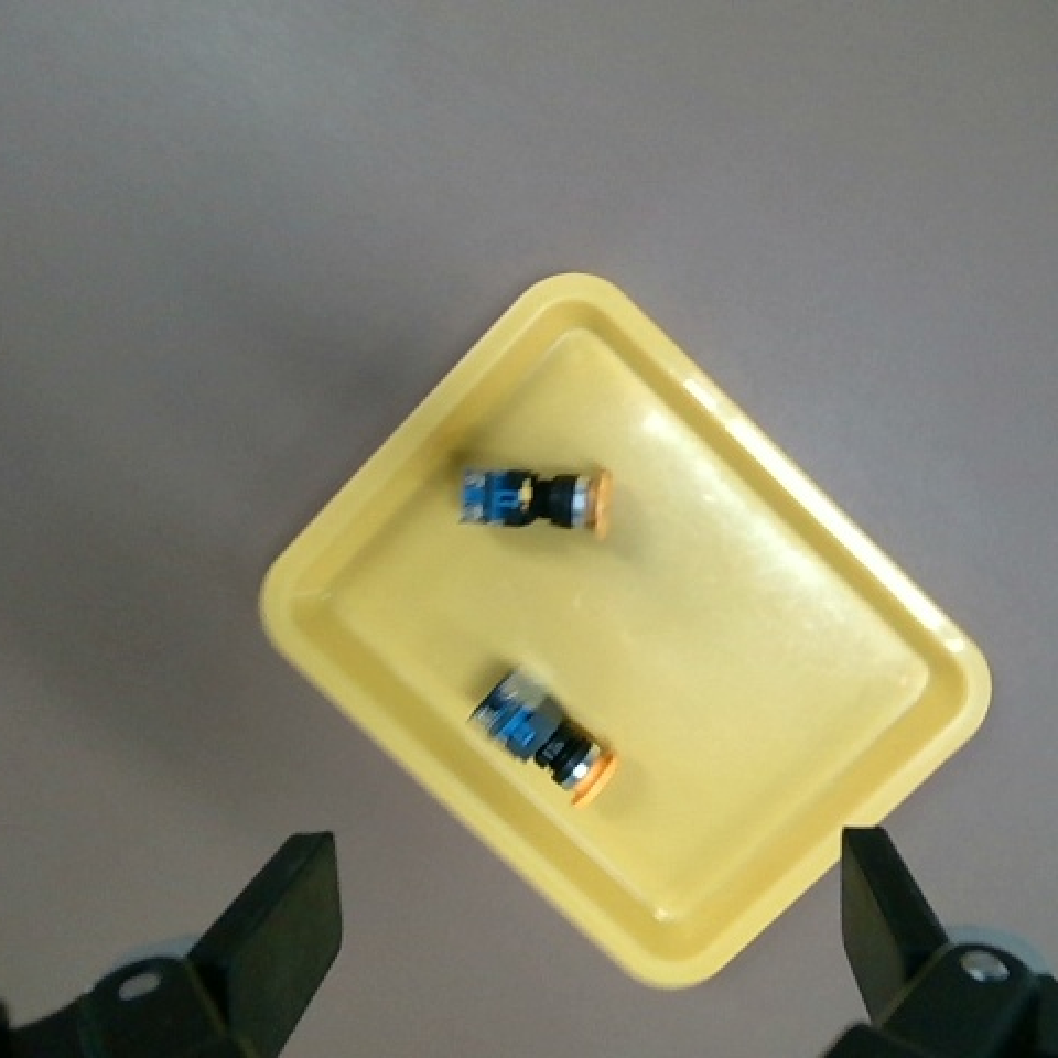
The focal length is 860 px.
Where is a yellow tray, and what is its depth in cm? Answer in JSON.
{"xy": [770, 682], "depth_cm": 48.1}
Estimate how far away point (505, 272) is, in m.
0.458
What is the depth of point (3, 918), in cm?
50.3
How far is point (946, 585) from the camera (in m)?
0.472
